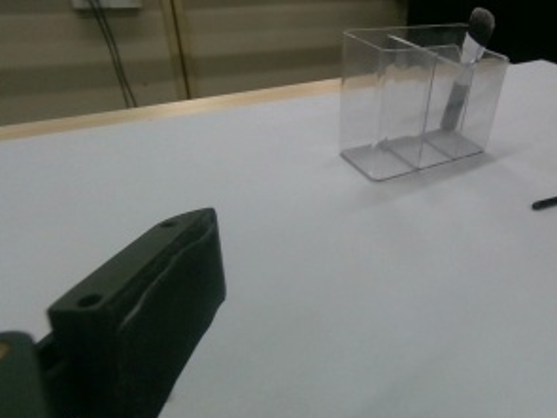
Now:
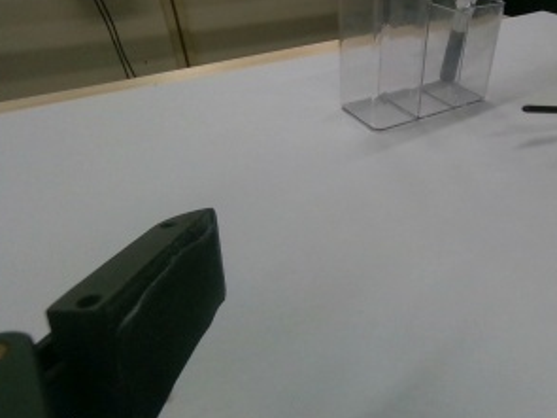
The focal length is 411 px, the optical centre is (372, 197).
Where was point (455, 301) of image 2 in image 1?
[454, 384]
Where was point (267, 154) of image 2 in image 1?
[259, 201]
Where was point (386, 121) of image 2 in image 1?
[384, 172]
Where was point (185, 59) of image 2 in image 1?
[185, 83]
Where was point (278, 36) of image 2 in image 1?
[279, 66]
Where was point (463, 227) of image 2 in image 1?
[462, 295]
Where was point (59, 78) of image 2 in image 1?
[56, 96]
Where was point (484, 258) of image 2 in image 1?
[484, 332]
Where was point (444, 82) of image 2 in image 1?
[445, 131]
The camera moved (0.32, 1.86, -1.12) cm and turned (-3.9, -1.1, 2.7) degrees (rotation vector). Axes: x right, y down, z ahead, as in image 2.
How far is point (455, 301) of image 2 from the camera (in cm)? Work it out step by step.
Match in image 1: (454, 384)
Lens distortion: small
With the camera's turn undone = (454, 384) rotated by (3.9, 1.1, -2.7) degrees = (468, 348)
Disparity in y = 348 - 301 = 47 px
Pixels from centre = 348 - 197 = 151 px
Depth = (focal length * move down - pixels from centre * move ahead) / disparity = (411 * 1.86 - 151 * (-1.12)) / 47 = (764.46 - (-169.12)) / 47 = 933.58 / 47 = 19.9 cm
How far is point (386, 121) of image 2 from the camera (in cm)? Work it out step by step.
Match in image 1: (384, 172)
Lens distortion: small
With the camera's turn undone = (384, 172) rotated by (3.9, 1.1, -2.7) degrees = (390, 143)
Disparity in y = 143 - 121 = 22 px
Pixels from centre = 143 - 197 = -54 px
Depth = (focal length * move down - pixels from centre * move ahead) / disparity = (411 * 1.86 - (-54) * (-1.12)) / 22 = (764.46 - 60.48) / 22 = 703.98 / 22 = 32.0 cm
